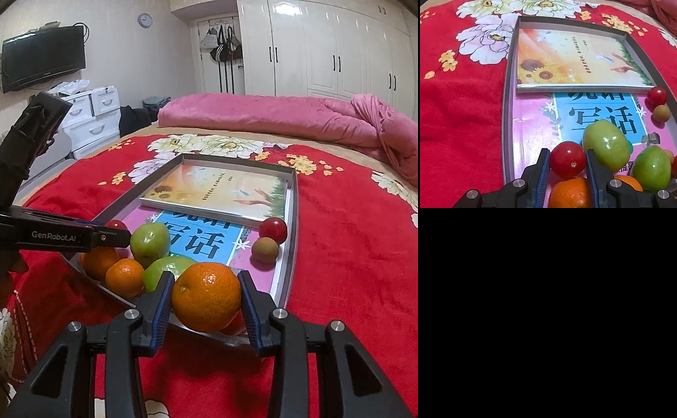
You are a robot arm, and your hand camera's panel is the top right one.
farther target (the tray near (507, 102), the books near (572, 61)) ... the books
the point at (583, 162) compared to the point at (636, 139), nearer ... the point at (583, 162)
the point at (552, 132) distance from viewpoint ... 15.8 cm
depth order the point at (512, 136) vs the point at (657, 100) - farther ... the point at (657, 100)
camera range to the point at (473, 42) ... 21.9 cm
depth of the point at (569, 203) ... 8.7 cm
